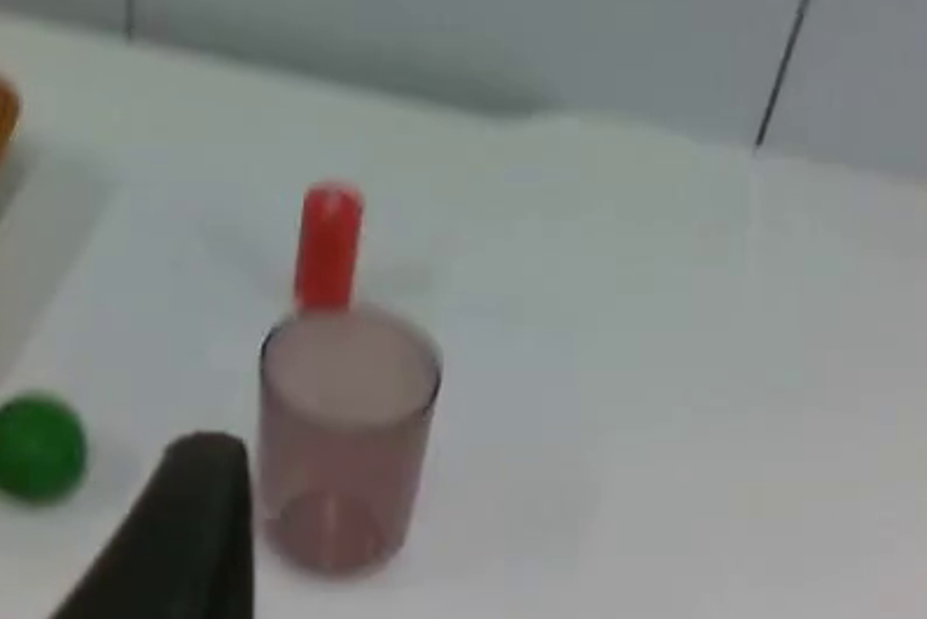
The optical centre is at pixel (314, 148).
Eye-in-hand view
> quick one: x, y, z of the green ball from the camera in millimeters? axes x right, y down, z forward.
(-112, 122, 570)
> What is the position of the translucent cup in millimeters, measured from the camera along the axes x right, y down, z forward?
(15, 92, 571)
